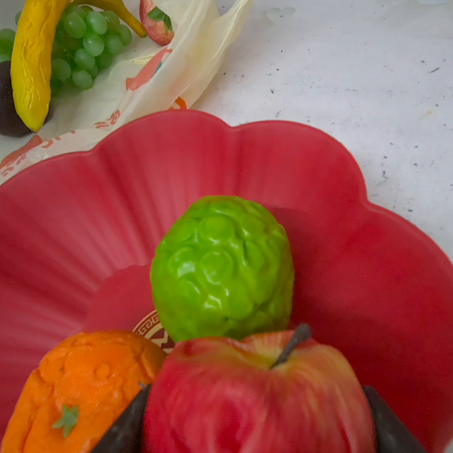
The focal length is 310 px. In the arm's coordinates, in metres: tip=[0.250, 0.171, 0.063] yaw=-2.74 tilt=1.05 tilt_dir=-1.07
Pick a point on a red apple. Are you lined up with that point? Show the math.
Red apple: pixel (254, 414)
Where the gripper would land if it went straight down: (252, 405)
Gap right in the image ≈ 0.006 m
Gap up in the image ≈ -0.005 m
Image right, in the arm's axes = (cos(yaw), sin(yaw)) = (cos(-2.74), sin(-2.74)) = (-0.920, -0.391)
Image up, in the arm's axes = (-sin(yaw), cos(yaw)) = (0.391, -0.920)
Move = gap right · image right + gap up · image up = 0.006 · (-0.920, -0.391) + (-0.005) · (0.391, -0.920) = (-0.007, 0.002) m
Goal = tip + move = (0.250, 0.171) + (-0.007, 0.002) = (0.243, 0.173) m
Length of the move = √((-0.007)² + 0.002²) = 0.007 m
Lined up (within 0.02 m)? 0.007 < 0.02, so yes
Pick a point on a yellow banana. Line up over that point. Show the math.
Yellow banana: pixel (34, 44)
Where the gripper would land if it went straight down: (252, 405)
Gap right in the image ≈ -0.187 m
Gap up in the image ≈ 0.259 m
Image right, in the arm's axes = (cos(yaw), sin(yaw)) = (cos(-2.74), sin(-2.74)) = (-0.920, -0.391)
Image up, in the arm's axes = (-sin(yaw), cos(yaw)) = (0.391, -0.920)
Move = gap right · image right + gap up · image up = -0.187 · (-0.920, -0.391) + 0.259 · (0.391, -0.920) = (0.273, -0.165) m
Goal = tip + move = (0.250, 0.171) + (0.273, -0.165) = (0.523, 0.006) m
Length of the move = √(0.273² + (-0.165)²) = 0.319 m
Lined up before the move (within 0.02 m)? 0.319 ≥ 0.02, so no
